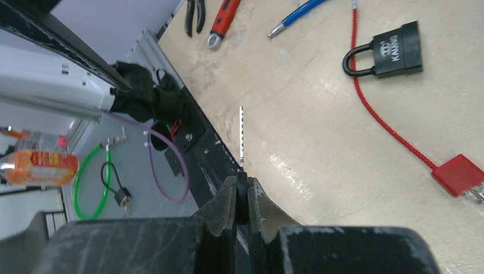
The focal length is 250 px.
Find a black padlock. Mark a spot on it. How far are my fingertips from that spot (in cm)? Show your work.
Where the fingertips would meet: at (243, 184), depth ≈ 14.8 cm
Black padlock: at (394, 45), depth ≈ 28.6 cm
Forward = object depth - fingertip depth = 28.6 - 14.8 = 13.8 cm
Right of the fingertips ≈ 17.4 cm
Down from the fingertips ≈ -13.7 cm
Distance = √(forward² + right² + down²) = √(13.8² + 17.4² + (-13.7)²) = 26.1 cm
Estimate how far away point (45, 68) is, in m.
0.345
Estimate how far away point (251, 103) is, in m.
0.426
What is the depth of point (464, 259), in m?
0.243
